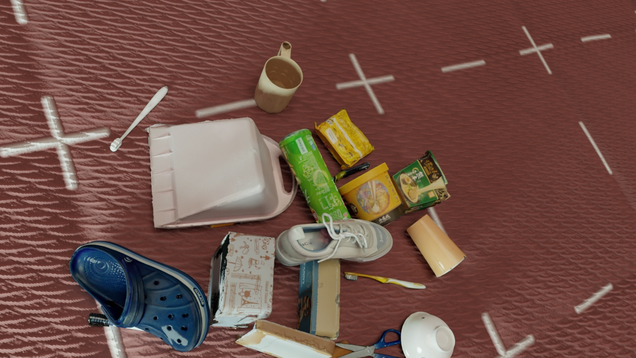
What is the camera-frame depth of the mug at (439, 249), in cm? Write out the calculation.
Opposite edges: (416, 221), (453, 268)
Actual size across the view ≈ 13.2 cm
Size in pixels = sqrt((453 - 416)^2 + (268 - 221)^2) = 60 px
Focal length ≈ 460 px
Distance = focal length * actual size / size in pixels = 460 * 13.2 / 60 = 101.2 cm
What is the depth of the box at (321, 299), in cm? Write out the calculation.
Opposite edges: (326, 260), (324, 337)
Actual size across the view ≈ 14.5 cm
Size in pixels = sqrt((326 - 324)^2 + (337 - 260)^2) = 77 px
Distance = focal length * actual size / size in pixels = 460 * 14.5 / 77 = 86.6 cm
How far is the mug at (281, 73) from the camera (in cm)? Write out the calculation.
Opposite edges: (291, 47), (256, 103)
Actual size across the view ≈ 14.6 cm
Size in pixels = sqrt((291 - 256)^2 + (103 - 47)^2) = 66 px
Distance = focal length * actual size / size in pixels = 460 * 14.6 / 66 = 101.8 cm
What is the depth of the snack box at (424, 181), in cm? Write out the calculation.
Opposite edges: (411, 163), (432, 206)
Actual size across the view ≈ 10.8 cm
Size in pixels = sqrt((432 - 411)^2 + (206 - 163)^2) = 48 px
Distance = focal length * actual size / size in pixels = 460 * 10.8 / 48 = 103.5 cm
